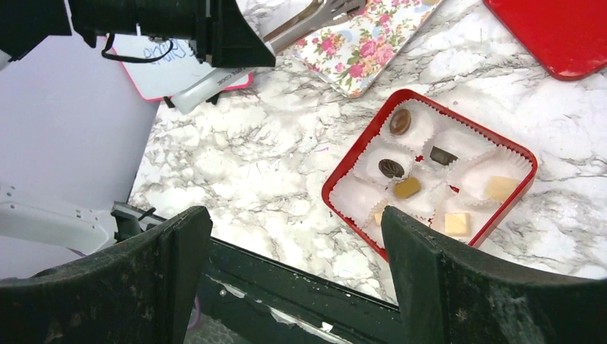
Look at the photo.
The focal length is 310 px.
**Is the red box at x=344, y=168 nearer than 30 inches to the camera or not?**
Yes

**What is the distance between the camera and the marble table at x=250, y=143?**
About 23.7 inches

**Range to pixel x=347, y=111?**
About 19.7 inches

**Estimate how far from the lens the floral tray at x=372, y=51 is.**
About 19.6 inches

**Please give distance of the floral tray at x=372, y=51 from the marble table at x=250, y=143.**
About 10.8 inches

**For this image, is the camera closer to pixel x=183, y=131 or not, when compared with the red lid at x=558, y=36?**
No

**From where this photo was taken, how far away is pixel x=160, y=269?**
About 3.9 inches

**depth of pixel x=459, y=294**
About 2.9 inches

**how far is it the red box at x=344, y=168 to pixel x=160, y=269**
About 13.7 inches

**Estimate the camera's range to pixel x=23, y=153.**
About 25.8 inches

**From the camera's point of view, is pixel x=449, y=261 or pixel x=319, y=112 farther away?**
Pixel x=319, y=112

